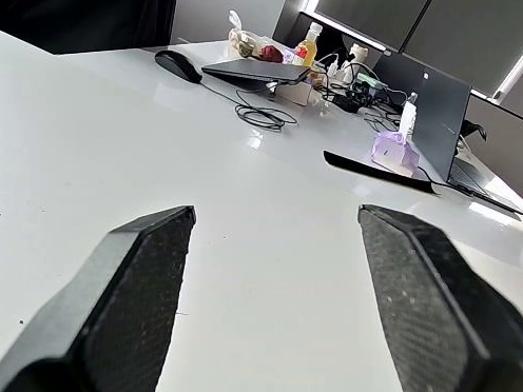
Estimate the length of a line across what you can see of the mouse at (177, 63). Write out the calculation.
True size ≈ 10.4 cm
Endpoints: (157, 52), (202, 77)
Apparent size = sqrt((202 - 157)^2 + (77 - 52)^2) = 51 px
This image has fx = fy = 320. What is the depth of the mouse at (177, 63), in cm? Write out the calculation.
Depth = focal length * true size / apparent size = 320 * 10.4 / 51 = 65.3 cm
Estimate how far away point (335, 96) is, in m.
1.16
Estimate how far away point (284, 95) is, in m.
0.88
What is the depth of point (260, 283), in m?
0.28
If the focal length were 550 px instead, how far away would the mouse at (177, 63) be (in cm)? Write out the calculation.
Depth = focal length * true size / apparent size = 550 * 10.4 / 51 = 112.2 cm
